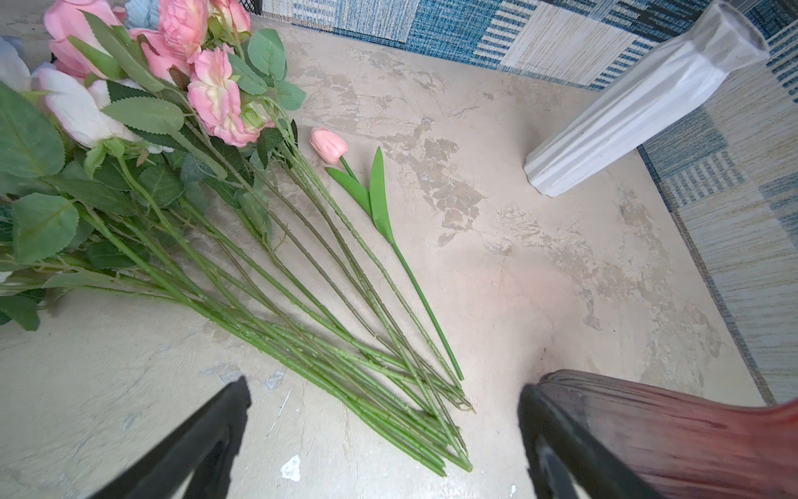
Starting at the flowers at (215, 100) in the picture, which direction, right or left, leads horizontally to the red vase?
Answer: right
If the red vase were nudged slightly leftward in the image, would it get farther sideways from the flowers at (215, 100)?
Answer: no
